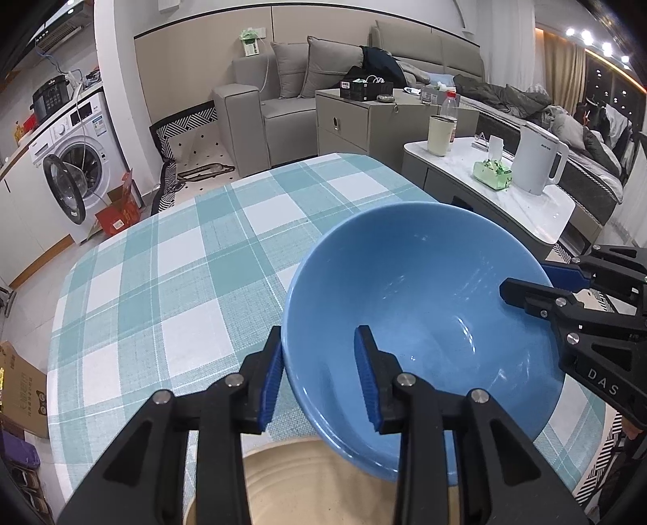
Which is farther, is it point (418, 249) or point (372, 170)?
point (372, 170)

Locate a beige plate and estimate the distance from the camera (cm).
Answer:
[291, 477], 13.2 cm

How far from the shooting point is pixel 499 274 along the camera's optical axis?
0.467 feet

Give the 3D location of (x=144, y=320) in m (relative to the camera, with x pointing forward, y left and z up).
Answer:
(0.239, 0.214, -0.063)

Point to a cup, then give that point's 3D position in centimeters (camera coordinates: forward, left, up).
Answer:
(438, 135), at (65.2, -37.5, 42.7)

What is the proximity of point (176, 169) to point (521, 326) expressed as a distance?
6.923 feet

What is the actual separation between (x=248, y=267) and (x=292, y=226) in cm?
8.7

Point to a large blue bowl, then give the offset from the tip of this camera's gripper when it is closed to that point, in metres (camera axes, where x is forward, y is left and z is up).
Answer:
[424, 314], offset (0.044, -0.078, 0.000)

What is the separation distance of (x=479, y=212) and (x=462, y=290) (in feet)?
1.87

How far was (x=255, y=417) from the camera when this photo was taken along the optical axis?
62 mm

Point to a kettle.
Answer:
[537,162]

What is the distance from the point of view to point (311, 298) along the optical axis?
0.443ft

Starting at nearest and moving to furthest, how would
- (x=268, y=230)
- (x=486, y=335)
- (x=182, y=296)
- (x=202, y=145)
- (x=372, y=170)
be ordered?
(x=486, y=335)
(x=182, y=296)
(x=268, y=230)
(x=372, y=170)
(x=202, y=145)

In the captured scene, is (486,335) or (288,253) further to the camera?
(288,253)

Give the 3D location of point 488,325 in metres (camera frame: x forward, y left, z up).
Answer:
(0.147, -0.121, -0.041)

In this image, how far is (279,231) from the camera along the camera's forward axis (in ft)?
1.08

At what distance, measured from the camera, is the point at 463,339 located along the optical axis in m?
0.16

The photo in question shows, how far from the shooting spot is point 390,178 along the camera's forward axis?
41.8cm

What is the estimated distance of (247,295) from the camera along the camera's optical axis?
0.26 m

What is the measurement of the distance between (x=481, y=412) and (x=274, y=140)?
1418 millimetres

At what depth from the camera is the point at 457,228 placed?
15.5 centimetres

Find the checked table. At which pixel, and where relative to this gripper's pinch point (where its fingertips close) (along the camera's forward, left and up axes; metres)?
[182,282], offset (0.146, 0.175, 0.017)

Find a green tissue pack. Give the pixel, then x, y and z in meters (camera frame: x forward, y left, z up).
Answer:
[490, 174], at (0.556, -0.487, 0.272)
